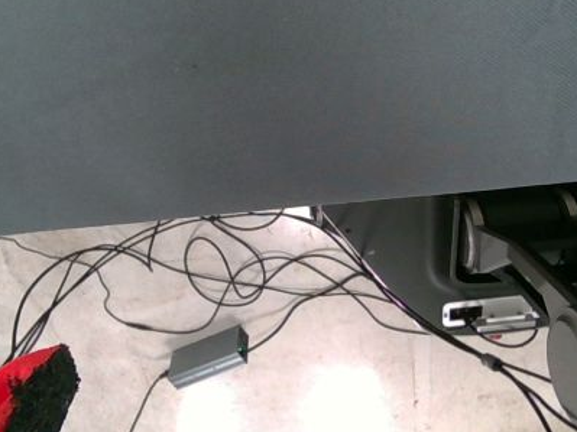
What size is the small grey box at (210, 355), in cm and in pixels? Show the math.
True size ~ 23.4 cm
Edge pixels: (168, 372), (247, 342)
Size in the image = sqrt((247 - 168)**2 + (372 - 342)**2) = 85 px
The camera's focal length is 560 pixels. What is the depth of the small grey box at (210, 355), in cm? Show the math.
Distance from the camera = focal length * true size / size in the image = 560 * 23.4 / 85 = 154.2 cm
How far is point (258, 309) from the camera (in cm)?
149.1
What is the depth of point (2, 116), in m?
0.207
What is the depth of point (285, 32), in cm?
19.4
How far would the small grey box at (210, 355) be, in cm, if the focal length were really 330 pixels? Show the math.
Distance from the camera = focal length * true size / size in the image = 330 * 23.4 / 85 = 90.8 cm
